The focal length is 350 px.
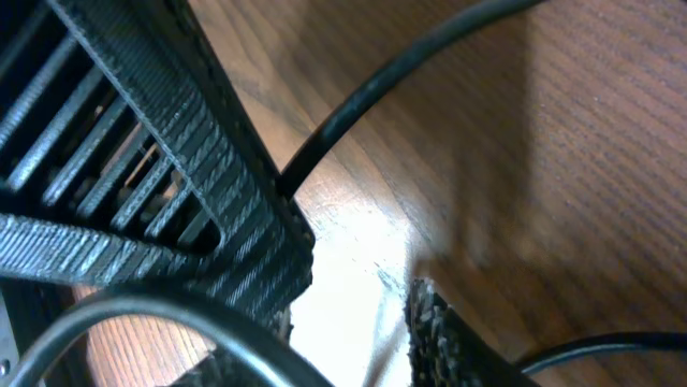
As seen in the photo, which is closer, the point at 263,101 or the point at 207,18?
the point at 263,101

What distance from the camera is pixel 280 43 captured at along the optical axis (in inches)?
6.84

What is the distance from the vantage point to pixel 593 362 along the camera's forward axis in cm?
10.5

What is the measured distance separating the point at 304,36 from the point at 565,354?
0.165 metres

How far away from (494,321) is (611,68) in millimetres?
92

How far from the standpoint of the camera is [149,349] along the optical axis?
18.9cm

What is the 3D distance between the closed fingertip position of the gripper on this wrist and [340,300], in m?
0.049

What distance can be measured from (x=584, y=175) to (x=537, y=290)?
1.58 inches

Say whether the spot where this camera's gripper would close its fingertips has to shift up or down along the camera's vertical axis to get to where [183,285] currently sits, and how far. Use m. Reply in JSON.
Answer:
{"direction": "up", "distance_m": 0.020}

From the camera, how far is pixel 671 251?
100 millimetres

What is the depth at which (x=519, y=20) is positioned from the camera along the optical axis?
126mm

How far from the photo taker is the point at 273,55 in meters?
0.175

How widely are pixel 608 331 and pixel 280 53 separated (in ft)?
0.562

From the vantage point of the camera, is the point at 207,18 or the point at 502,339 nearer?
the point at 502,339

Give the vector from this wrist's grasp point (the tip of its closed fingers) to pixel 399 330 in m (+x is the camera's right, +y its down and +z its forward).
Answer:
(0.023, 0.017, 0.036)

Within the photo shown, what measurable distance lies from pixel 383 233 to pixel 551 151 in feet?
0.215

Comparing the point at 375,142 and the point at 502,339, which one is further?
the point at 375,142

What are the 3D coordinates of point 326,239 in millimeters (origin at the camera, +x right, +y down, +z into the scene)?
(-6, 20, 149)

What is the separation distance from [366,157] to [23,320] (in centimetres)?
23.2

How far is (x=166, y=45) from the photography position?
4.5cm

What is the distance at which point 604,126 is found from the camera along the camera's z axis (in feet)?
0.363

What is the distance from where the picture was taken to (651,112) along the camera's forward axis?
0.347ft

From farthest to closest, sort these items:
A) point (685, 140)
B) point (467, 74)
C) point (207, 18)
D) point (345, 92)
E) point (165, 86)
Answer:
point (207, 18)
point (345, 92)
point (467, 74)
point (685, 140)
point (165, 86)

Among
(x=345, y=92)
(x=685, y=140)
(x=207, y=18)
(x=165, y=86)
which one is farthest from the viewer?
(x=207, y=18)

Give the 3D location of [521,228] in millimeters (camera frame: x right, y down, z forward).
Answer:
(61, 12, 118)

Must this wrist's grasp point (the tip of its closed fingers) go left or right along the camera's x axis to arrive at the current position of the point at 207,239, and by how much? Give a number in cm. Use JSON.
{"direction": "left", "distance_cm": 2.1}

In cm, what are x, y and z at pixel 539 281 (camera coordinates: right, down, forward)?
(6.5, 2.9, 11.4)
